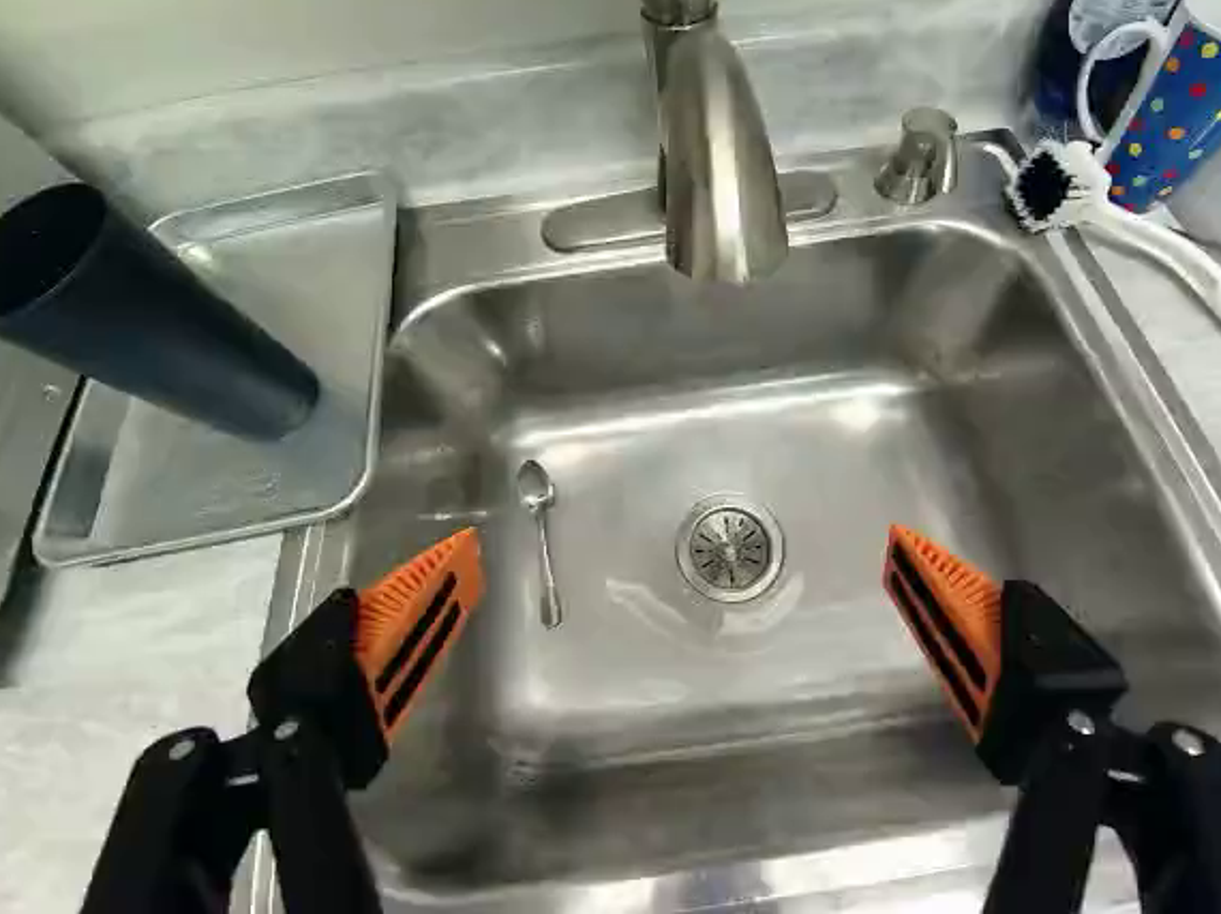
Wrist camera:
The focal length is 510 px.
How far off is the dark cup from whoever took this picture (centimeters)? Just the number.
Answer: 27.0
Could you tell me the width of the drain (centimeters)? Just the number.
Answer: 10.9
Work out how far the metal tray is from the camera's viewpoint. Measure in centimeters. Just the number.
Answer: 45.5
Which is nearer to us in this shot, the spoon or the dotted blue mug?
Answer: dotted blue mug
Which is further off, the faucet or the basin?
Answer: basin
